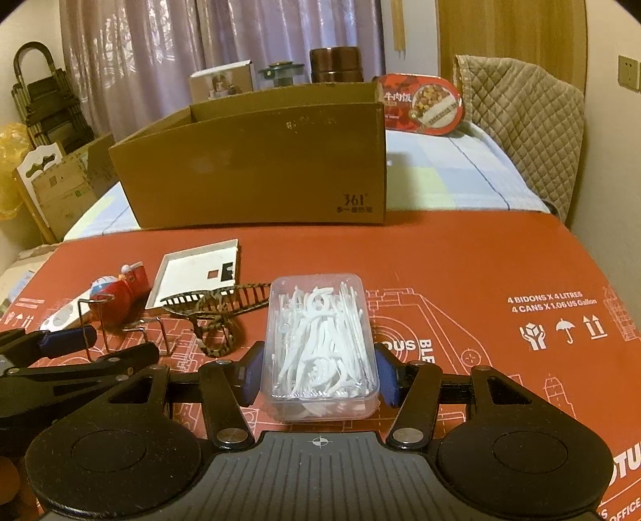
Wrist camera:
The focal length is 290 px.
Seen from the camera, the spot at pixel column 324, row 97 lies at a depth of 0.401 m.
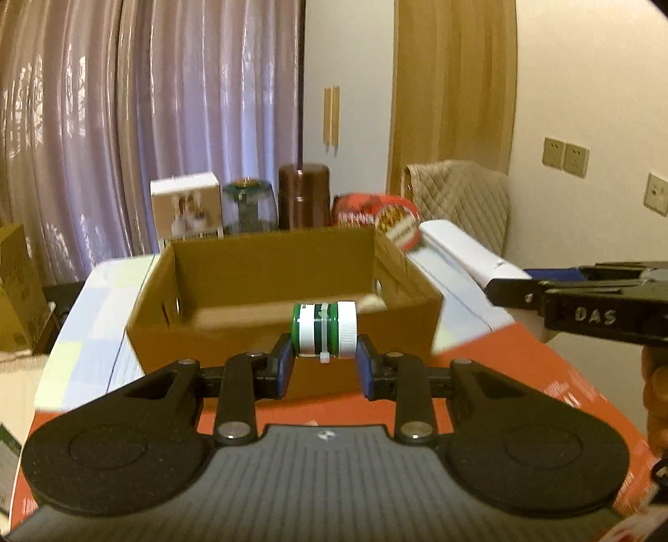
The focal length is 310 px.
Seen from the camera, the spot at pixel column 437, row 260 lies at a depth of 0.681 m.
